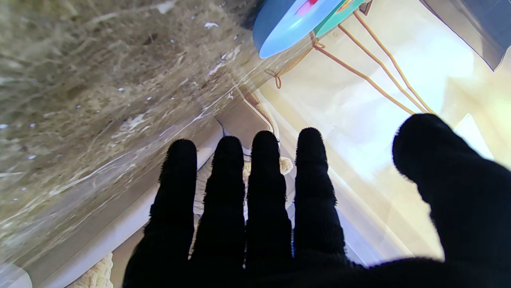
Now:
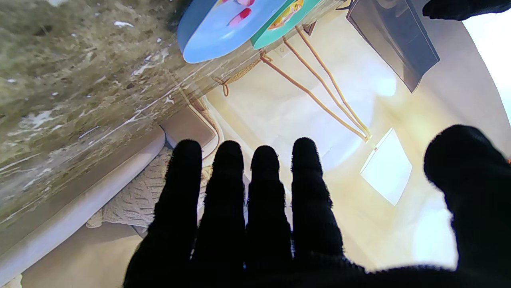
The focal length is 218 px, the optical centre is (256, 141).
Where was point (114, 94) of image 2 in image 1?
[191, 94]
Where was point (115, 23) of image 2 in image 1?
[205, 24]
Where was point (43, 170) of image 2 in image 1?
[130, 165]
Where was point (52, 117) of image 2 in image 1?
[143, 120]
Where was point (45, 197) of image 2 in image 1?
[127, 187]
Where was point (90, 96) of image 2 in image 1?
[173, 98]
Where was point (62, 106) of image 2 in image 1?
[152, 109]
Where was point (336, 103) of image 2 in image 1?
[399, 89]
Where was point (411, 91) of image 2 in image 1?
[493, 69]
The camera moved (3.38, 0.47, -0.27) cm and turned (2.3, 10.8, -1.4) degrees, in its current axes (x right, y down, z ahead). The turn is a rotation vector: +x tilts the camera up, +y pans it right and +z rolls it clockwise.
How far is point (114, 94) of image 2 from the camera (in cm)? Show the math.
Match in image 1: (191, 94)
Lens distortion: small
Corrected for the turn = (191, 94) rotated by (-2.3, -10.8, 1.4) degrees = (145, 98)
Shift in x = 145 - 114 = 31 px
Pixels from centre = 145 - 256 = -111 px
Depth = (focal length * move right - pixels from centre * move ahead) / shift = (218 * 3.38 - (-111) * (-0.27)) / 31 = (736.84 - 29.97) / 31 = 706.87 / 31 = 22.8 cm
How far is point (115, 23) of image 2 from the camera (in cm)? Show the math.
Match in image 1: (205, 24)
Lens distortion: small
Corrected for the turn = (205, 24) rotated by (-2.3, -10.8, 1.4) degrees = (164, 26)
Shift in x = 164 - 115 = 49 px
Pixels from centre = 164 - 256 = -92 px
Depth = (focal length * move right - pixels from centre * move ahead) / shift = (218 * 3.38 - (-92) * (-0.27)) / 49 = (736.84 - 24.84) / 49 = 712 / 49 = 14.5 cm
